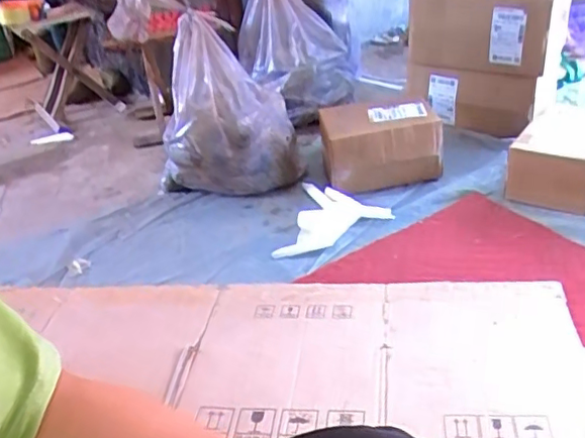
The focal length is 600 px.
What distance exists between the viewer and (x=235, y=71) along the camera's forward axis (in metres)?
1.39

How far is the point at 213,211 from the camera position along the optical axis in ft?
4.80

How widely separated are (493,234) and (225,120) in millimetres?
623

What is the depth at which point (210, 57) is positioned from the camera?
1354 millimetres

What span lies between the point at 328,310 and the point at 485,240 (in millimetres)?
367

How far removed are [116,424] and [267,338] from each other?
71.8 cm

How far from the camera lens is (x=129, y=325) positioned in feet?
3.85

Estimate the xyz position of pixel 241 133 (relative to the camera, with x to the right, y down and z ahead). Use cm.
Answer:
(-11.1, -18.9, 133.7)

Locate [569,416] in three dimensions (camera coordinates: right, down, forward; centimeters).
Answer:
(38.1, 27.2, 80.5)

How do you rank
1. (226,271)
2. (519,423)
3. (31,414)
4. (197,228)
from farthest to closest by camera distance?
(197,228) > (226,271) > (519,423) > (31,414)

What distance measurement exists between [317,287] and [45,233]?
78.5 cm

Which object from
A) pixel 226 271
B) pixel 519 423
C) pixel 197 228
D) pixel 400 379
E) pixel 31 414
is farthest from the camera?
pixel 197 228

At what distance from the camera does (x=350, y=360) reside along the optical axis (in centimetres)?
96.9

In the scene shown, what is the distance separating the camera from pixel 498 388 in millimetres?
868

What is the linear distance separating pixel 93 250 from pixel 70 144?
75.8 cm

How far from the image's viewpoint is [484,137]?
162.7 cm

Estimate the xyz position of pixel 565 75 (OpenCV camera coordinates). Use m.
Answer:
(0.919, -0.485, 1.971)

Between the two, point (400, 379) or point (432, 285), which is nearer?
point (400, 379)

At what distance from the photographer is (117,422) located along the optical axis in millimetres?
330

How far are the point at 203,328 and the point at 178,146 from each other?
463 millimetres

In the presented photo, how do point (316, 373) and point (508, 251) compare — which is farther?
point (508, 251)

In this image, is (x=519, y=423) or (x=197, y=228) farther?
(x=197, y=228)

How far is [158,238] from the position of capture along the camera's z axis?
4.548ft
